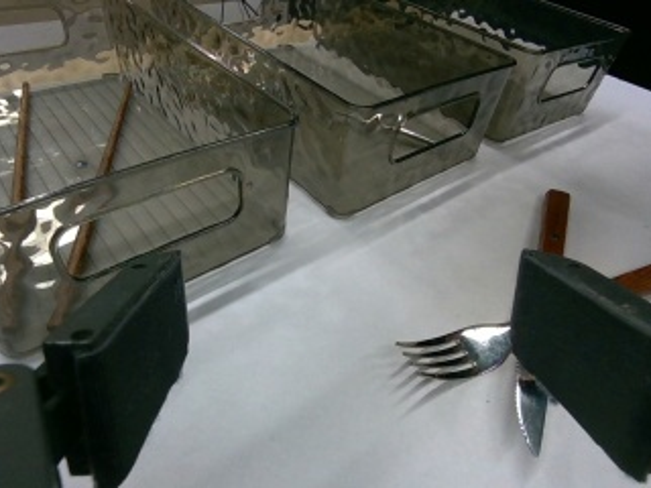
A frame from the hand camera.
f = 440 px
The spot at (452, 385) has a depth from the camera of 20.2 cm.
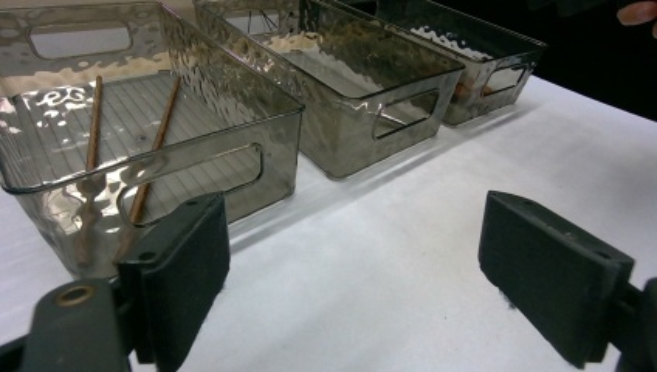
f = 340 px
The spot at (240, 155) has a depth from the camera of 29.1 cm.
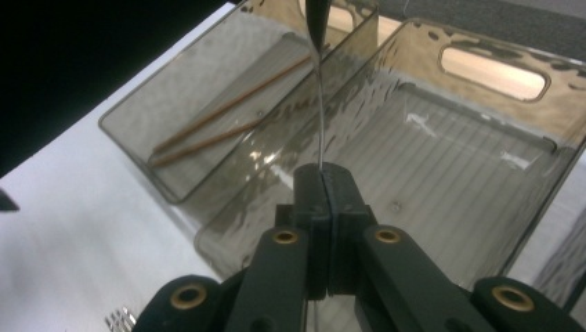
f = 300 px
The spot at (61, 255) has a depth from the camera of 31.6 cm.
